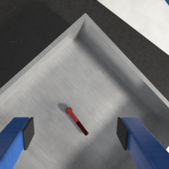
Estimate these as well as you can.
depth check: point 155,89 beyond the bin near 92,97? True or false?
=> False.
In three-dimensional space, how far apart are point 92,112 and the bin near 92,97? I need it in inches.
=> About 1.0 in.
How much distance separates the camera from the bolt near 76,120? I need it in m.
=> About 0.253 m.
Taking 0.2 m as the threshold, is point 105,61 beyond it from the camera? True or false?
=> True.
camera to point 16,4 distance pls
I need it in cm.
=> About 26.1 cm.
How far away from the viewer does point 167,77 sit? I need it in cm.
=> About 30.8 cm.
